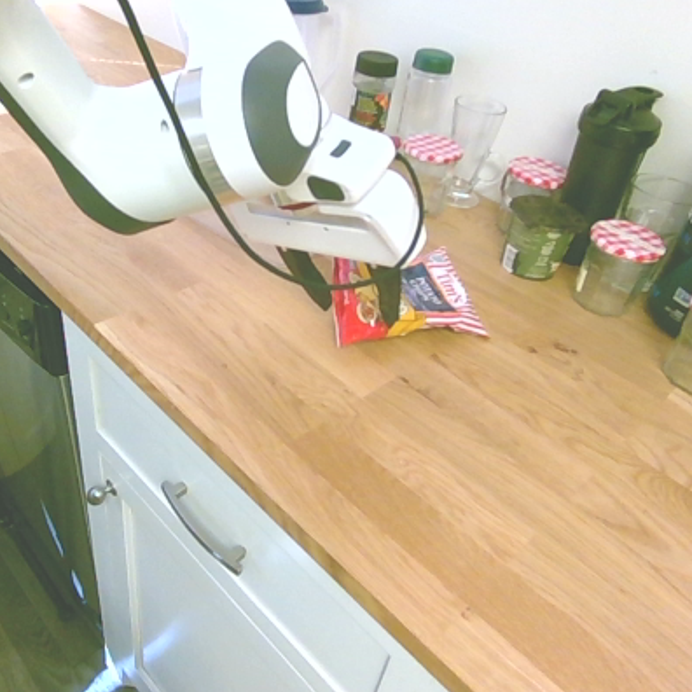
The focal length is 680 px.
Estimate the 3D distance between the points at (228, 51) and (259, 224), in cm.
23.7
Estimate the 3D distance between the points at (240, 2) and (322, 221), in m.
0.197
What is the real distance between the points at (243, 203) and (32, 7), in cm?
28.4
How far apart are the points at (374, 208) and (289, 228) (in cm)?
12.0
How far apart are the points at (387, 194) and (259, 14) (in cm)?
16.4
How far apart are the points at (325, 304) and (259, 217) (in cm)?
12.7
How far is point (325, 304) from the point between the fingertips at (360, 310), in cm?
4.1
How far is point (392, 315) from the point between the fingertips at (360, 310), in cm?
5.2
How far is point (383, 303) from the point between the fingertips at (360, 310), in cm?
6.0
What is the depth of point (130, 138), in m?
0.447
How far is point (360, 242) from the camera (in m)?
0.582
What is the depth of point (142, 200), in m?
0.466
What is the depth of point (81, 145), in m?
0.446
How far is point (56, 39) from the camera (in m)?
0.420
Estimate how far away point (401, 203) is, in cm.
54.8
